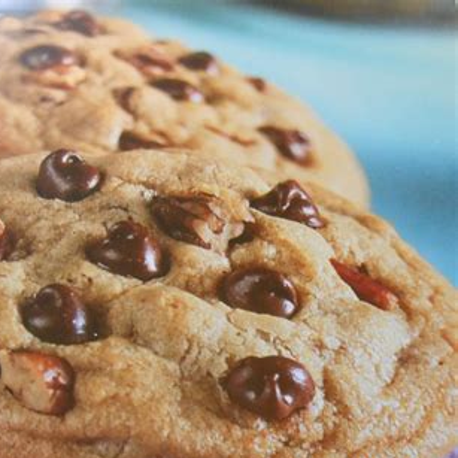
I want the one farther from the camera, the chocolate chip located at (270, 387) or the chocolate chip cookie located at (124, 100).
the chocolate chip cookie
Distance of the chocolate chip located at (270, 387) relative to the chocolate chip cookie located at (124, 100)? Round it.
around 3 in
